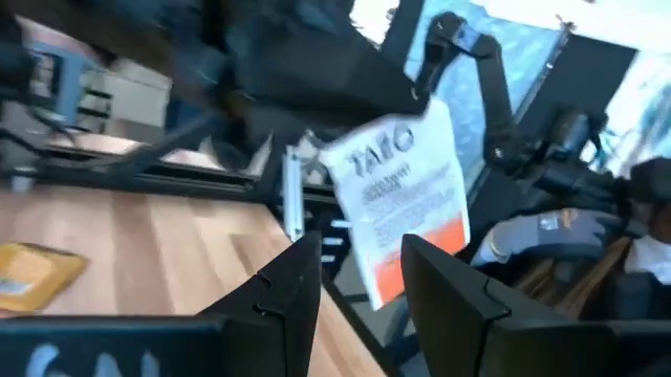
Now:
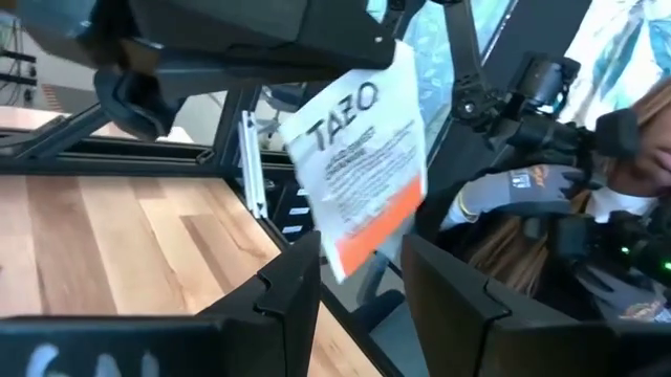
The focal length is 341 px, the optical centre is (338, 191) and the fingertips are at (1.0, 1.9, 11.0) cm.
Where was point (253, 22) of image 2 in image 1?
[313, 83]
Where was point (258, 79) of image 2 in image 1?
[314, 122]
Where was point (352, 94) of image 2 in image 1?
[389, 135]
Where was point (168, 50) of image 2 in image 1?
[259, 101]
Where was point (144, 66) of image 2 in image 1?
[241, 112]
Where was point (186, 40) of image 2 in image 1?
[275, 92]
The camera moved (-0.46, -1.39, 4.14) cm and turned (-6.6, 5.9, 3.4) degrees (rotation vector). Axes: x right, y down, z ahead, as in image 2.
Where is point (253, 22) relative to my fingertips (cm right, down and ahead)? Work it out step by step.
Same point in image 1: (313, 83)
Lens distortion: small
Without the rotation = (313, 83) rotated by (6.6, -5.9, -3.4) degrees = (267, 39)
Disparity in y = 39 - 22 = 17 px
Pixels from centre = 39 - 191 = -152 px
Depth = (focal length * move down - pixels from centre * move ahead) / disparity = (341 * (-1.39) - (-152) * 4.14) / 17 = (-473.99 - (-629.28)) / 17 = 155.29 / 17 = 9.1 cm
Right of the camera = (x - centre x) * depth / focal length = (253 - 338) * 9.1 / 341 = -2.3 cm
Down from the camera = (y - centre y) * depth / focal length = (22 - 191) * 9.1 / 341 = -4.5 cm
From the fingertips = (right, down, depth) - fingertips = (-2.3, -4.5, 9.1) - (1.0, 1.9, 11.0) = (-3.3, -6.4, -1.9) cm
Is that point where the fingertips would close? no
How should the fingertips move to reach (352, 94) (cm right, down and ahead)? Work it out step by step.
Same point in image 1: (389, 135)
Lens distortion: small
Without the rotation = (389, 135) rotated by (6.6, -5.9, -3.4) degrees = (350, 92)
Disparity in x = 350 - 352 = -2 px, too small to triangulate
Depth by eye ~ 10.7 cm
Right of the camera = (x - centre x) * depth / focal length = (352 - 338) * 10.7 / 341 = 0.4 cm
Down from the camera = (y - centre y) * depth / focal length = (94 - 191) * 10.7 / 341 = -3.0 cm
From the fingertips = (right, down, depth) - fingertips = (0.4, -3.0, 10.7) - (1.0, 1.9, 11.0) = (-0.6, -4.9, -0.3) cm
Is that point where the fingertips would close? no
